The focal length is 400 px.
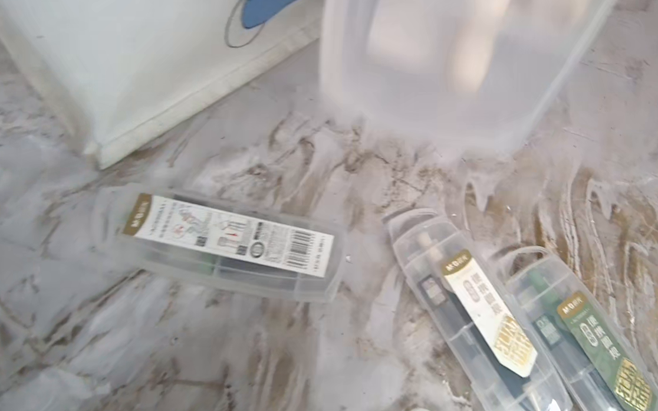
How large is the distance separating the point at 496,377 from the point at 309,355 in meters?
0.104

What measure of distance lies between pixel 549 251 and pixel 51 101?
31.1cm

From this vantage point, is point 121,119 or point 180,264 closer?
point 180,264

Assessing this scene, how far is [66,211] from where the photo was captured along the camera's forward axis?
258 mm

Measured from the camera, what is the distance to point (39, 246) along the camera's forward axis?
25.0cm

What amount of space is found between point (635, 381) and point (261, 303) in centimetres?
21.7

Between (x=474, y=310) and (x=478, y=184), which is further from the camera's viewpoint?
(x=478, y=184)

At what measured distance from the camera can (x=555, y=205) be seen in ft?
0.848

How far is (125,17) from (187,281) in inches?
5.15

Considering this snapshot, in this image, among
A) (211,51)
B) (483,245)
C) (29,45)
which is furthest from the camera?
(211,51)

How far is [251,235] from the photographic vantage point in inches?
9.21

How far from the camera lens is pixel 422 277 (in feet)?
0.756

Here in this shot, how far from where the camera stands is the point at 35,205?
0.259 meters

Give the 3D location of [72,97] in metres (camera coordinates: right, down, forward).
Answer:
(-0.133, -0.054, 0.238)

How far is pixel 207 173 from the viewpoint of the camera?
26.9 cm

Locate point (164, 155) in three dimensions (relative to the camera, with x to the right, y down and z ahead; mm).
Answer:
(-101, -29, 273)

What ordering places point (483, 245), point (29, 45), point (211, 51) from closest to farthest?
point (29, 45) → point (483, 245) → point (211, 51)

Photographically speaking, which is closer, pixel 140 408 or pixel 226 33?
pixel 140 408

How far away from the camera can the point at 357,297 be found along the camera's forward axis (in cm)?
23.7

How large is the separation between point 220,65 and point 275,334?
6.65 inches

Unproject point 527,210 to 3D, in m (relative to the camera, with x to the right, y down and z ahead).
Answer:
(0.138, 0.004, 0.257)

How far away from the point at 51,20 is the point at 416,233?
0.203 m

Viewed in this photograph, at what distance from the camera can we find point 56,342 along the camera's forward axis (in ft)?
0.755
